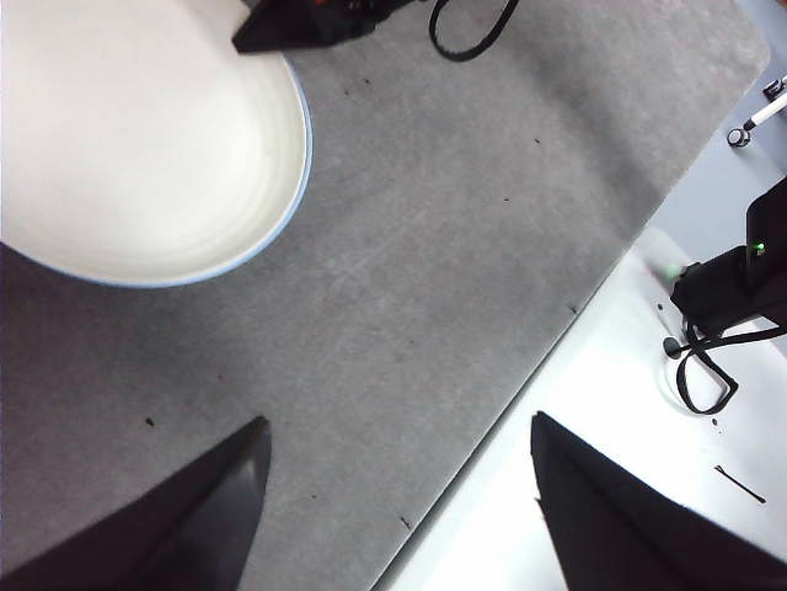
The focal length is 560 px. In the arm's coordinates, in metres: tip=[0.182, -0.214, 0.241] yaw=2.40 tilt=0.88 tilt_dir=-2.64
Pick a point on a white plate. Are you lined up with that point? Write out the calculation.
White plate: at (156, 144)
Where the gripper would land if lowered straight down: (261, 518)
Error right in the picture ~ -0.084 m
Error up in the picture ~ 0.179 m
Picture right, in the arm's axes = (cos(yaw), sin(yaw)) = (cos(2.40), sin(2.40)) = (-0.737, 0.675)
Picture up, in the arm's axes = (-sin(yaw), cos(yaw)) = (-0.675, -0.737)
Move = error right * picture right + error up * picture up = -0.084 * (-0.737, 0.675) + 0.179 * (-0.675, -0.737) = (-0.059, -0.189) m
Goal = tip + move = (0.182, -0.214) + (-0.059, -0.189) = (0.123, -0.403) m
Length of the move = sqrt((-0.059)**2 + (-0.189)**2) = 0.198 m
Lined up (within 0.02 m)? 0.198 >= 0.02, so no
